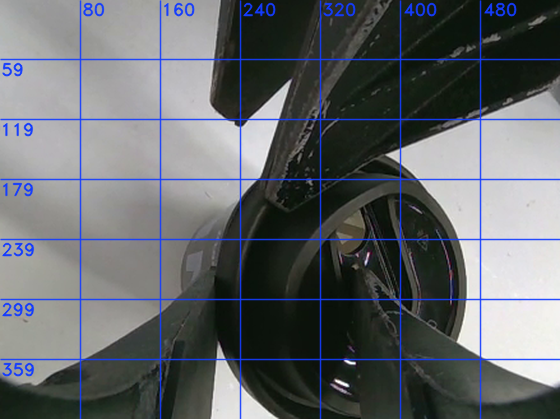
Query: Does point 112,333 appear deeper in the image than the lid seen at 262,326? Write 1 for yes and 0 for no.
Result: 1
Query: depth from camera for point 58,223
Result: roughly 0.217 m
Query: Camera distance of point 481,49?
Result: roughly 0.121 m
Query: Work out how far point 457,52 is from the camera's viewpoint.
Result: roughly 0.122 m
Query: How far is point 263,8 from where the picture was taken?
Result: roughly 0.143 m
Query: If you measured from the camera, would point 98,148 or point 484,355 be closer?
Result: point 98,148
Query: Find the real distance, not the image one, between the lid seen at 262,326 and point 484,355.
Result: roughly 0.224 m
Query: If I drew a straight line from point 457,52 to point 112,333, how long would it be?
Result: roughly 0.181 m
